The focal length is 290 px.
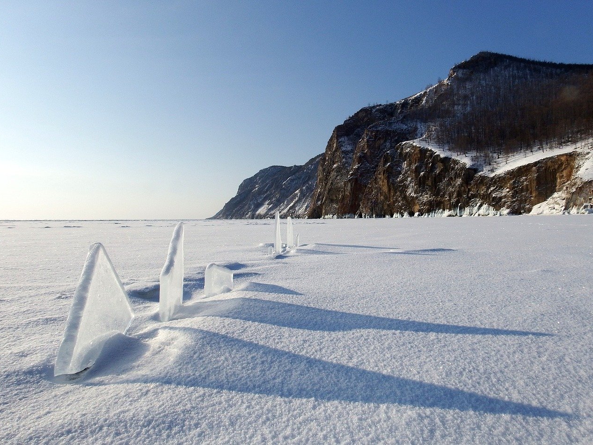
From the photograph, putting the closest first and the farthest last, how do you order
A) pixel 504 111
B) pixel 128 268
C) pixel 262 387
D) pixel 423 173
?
pixel 262 387
pixel 128 268
pixel 423 173
pixel 504 111

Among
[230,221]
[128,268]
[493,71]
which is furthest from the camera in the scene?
[493,71]

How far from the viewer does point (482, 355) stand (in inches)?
41.7

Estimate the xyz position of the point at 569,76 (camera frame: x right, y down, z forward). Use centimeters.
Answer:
(6032, -3232, 6475)

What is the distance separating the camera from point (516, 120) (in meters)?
50.3

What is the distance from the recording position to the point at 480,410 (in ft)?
2.58

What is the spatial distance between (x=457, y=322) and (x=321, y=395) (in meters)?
0.86

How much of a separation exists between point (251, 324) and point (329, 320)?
381 mm

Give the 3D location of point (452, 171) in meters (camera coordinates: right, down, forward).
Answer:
(22.34, -7.27, 41.94)

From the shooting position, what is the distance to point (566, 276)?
219cm

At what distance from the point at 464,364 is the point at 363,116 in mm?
73294

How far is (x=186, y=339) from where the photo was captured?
1190mm

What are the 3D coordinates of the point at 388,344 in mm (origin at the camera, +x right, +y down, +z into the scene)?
(365, 487, 1165)

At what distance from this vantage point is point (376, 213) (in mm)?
51885

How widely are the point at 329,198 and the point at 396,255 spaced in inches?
2398

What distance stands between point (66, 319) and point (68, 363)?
2.36ft

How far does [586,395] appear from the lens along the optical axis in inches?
33.0

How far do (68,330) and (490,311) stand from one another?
1.89m

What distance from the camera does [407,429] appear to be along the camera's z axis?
72cm

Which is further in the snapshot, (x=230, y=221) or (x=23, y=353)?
(x=230, y=221)

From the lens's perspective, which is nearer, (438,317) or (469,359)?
(469,359)

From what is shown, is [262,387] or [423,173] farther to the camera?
[423,173]

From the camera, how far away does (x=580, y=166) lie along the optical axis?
28.3 meters
